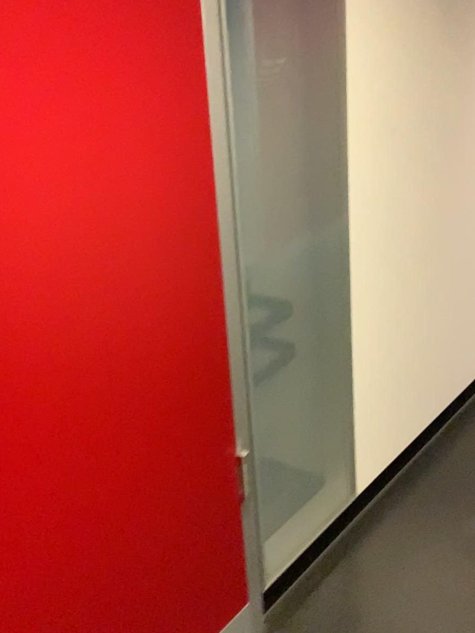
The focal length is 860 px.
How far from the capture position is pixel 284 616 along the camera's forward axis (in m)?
2.14

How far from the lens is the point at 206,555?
1.89 meters

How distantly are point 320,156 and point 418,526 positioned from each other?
110 centimetres

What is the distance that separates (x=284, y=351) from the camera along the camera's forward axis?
6.70ft

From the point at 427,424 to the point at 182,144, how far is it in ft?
5.26

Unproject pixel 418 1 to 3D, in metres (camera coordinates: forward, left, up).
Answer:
(2.30, -0.48, 0.84)

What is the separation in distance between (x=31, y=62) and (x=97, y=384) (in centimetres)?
55

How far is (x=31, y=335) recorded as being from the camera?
1351mm

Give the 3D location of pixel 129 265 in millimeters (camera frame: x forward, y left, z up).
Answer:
(1517, 190, 89)

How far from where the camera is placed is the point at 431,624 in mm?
2077

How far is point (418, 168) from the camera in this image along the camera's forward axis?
2465mm

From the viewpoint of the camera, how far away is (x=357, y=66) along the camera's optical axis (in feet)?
6.82

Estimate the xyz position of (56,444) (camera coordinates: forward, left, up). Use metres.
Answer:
(1.44, 0.30, -0.21)

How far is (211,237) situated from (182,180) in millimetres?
153

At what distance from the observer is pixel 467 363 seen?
306cm

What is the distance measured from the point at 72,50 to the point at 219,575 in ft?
3.90

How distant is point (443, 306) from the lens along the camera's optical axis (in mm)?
2779
